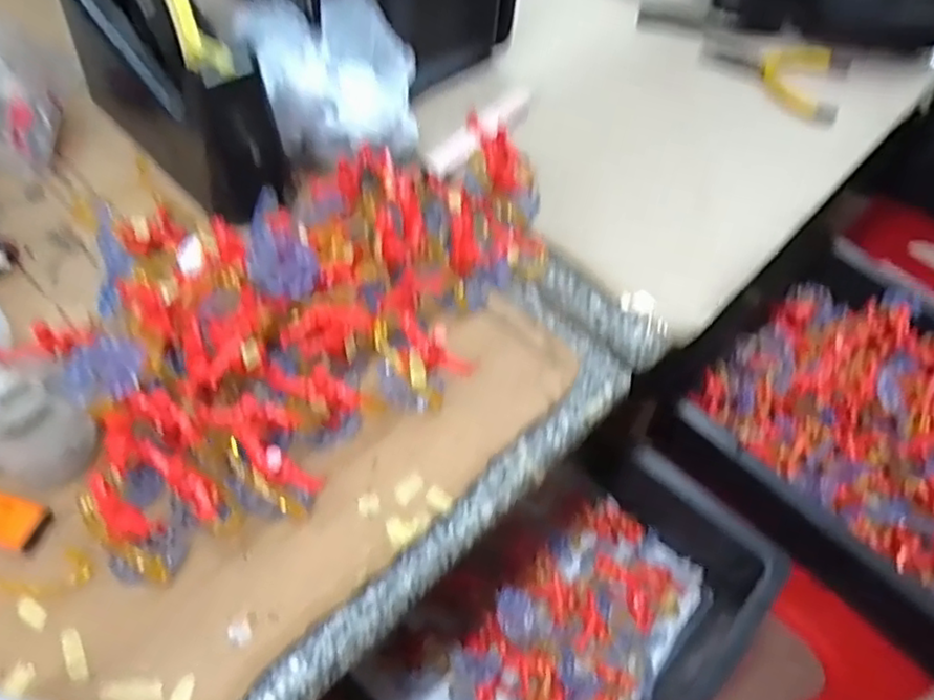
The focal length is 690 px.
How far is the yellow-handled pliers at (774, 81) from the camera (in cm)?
59.3
